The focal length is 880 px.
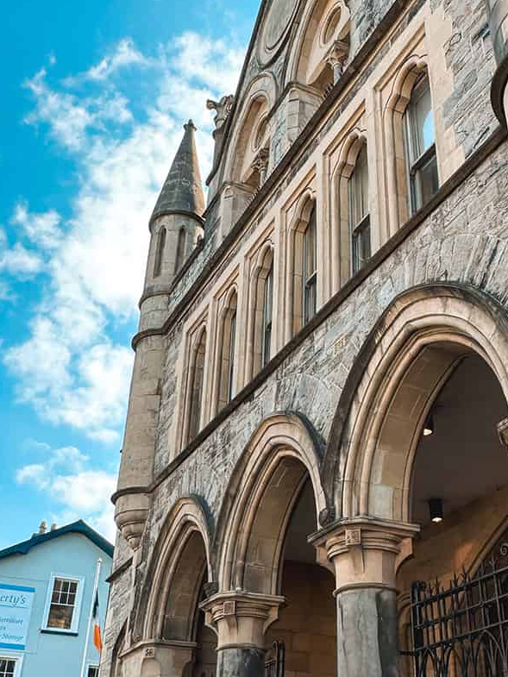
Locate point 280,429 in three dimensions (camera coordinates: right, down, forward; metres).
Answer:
(0.28, 0.92, 8.97)

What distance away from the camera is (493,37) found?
6467 mm

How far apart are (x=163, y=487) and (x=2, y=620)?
1739 cm

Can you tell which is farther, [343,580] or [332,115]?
[332,115]

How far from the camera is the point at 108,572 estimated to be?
30806mm

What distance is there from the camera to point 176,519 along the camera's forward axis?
1158cm

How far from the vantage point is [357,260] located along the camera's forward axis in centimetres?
925

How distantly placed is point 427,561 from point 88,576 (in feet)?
68.5

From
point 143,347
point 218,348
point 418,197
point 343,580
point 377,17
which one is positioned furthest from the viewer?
point 143,347

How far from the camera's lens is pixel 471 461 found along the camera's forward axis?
9.71 meters

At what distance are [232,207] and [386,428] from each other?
739 centimetres

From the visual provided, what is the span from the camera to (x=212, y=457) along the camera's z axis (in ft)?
36.2

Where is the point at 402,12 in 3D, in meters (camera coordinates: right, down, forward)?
(1.53, -3.37, 9.01)

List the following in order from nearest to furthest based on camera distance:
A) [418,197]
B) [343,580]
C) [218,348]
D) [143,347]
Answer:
[343,580]
[418,197]
[218,348]
[143,347]

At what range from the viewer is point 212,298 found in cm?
1314

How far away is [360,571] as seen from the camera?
6.84 m

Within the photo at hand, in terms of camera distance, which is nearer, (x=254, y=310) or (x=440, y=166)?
(x=440, y=166)

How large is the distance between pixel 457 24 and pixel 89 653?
25.3 meters

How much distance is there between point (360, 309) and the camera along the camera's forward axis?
26.3 ft

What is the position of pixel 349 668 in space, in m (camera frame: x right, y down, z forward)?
(0.72, 2.50, 6.61)

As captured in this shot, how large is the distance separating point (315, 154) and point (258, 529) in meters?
4.37

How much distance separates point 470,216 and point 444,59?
6.94ft

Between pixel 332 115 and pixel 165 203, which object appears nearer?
pixel 332 115
